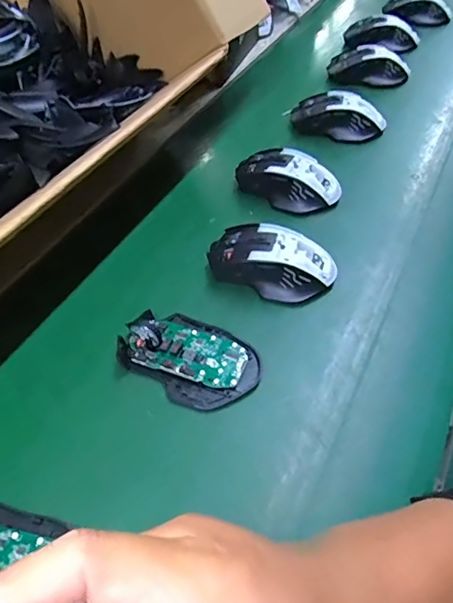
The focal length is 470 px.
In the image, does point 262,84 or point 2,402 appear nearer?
point 2,402

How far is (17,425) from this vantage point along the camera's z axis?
358mm

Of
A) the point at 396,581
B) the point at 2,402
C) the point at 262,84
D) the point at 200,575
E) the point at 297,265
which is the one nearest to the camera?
the point at 200,575

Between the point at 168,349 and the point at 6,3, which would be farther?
the point at 6,3

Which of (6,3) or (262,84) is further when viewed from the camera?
(262,84)

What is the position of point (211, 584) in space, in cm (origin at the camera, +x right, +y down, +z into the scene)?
(-0.4, 7.7, 12.9)

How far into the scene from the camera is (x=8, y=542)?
0.974 ft

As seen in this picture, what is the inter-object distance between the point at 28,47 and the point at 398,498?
1.881 ft

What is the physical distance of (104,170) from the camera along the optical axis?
576mm

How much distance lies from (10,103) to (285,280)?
334 millimetres

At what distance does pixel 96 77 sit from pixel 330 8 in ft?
2.241

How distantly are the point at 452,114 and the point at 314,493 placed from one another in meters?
0.550

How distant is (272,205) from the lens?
51.8cm

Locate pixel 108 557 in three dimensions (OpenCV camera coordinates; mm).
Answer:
(-32, 69, 127)

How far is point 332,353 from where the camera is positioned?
394 mm

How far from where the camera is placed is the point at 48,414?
0.366 metres

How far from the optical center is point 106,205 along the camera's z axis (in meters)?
0.585

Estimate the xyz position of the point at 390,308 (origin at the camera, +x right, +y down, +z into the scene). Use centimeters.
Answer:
(14.6, 0.6, 42.1)

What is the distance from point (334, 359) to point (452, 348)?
10.2 centimetres

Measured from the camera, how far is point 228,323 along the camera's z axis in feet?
1.367

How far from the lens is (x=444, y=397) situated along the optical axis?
369 mm

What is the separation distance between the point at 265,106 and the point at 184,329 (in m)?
0.422

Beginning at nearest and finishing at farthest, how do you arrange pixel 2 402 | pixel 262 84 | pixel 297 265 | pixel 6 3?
pixel 2 402
pixel 297 265
pixel 6 3
pixel 262 84
